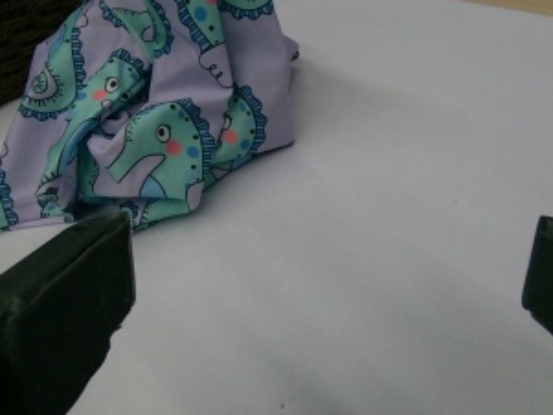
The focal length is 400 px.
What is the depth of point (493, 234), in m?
0.197
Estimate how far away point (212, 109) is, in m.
0.227
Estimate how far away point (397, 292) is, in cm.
18.2
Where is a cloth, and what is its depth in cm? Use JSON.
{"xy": [155, 92], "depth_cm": 22.5}
